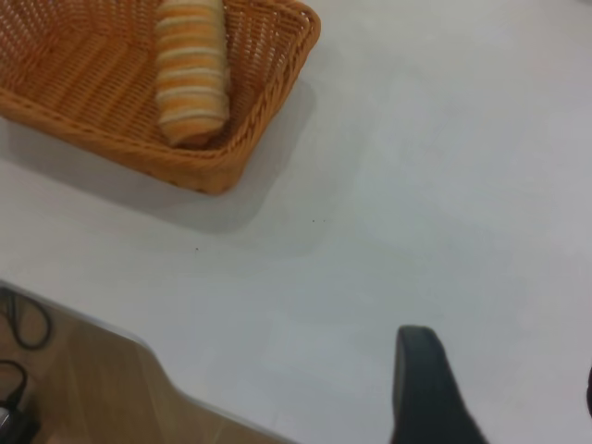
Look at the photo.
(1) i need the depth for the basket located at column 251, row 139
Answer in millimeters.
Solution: The basket located at column 251, row 139 lies at roughly 405 millimeters from the camera.
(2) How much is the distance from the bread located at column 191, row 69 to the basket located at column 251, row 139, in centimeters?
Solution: Between the bread located at column 191, row 69 and the basket located at column 251, row 139, the distance is 11.1 centimeters.
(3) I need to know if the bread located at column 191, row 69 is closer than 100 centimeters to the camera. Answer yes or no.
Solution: Yes.
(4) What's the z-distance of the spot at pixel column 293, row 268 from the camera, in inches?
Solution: The camera is separated from the spot at pixel column 293, row 268 by 18.1 inches.
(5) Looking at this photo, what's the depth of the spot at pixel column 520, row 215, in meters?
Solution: Measured from the camera, the spot at pixel column 520, row 215 is 0.501 meters away.
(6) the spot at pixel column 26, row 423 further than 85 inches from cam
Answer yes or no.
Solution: No.
